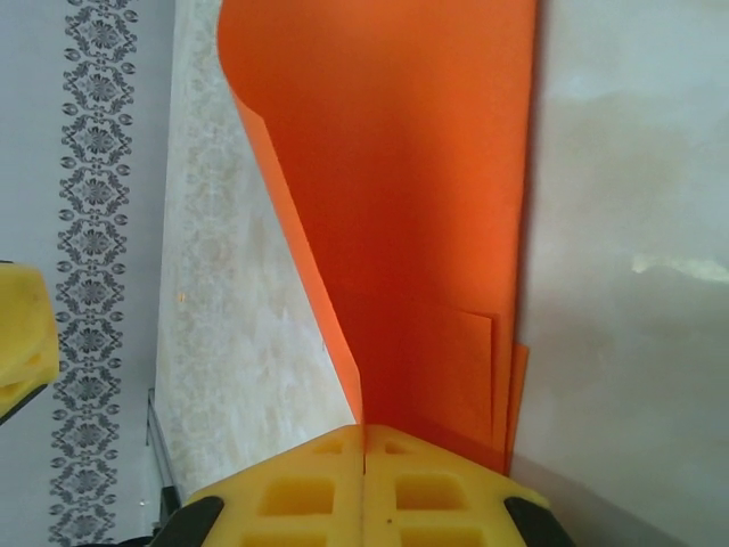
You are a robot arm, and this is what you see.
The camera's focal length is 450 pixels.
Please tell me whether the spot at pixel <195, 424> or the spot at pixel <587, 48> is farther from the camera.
the spot at pixel <195, 424>
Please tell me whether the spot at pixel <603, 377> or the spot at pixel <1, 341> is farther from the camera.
the spot at pixel <1, 341>
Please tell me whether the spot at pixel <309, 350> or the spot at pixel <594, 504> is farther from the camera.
the spot at pixel <309, 350>
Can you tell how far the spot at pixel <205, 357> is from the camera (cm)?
roughly 29.0 cm
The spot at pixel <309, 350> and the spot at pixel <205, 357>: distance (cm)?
roughly 16.3 cm
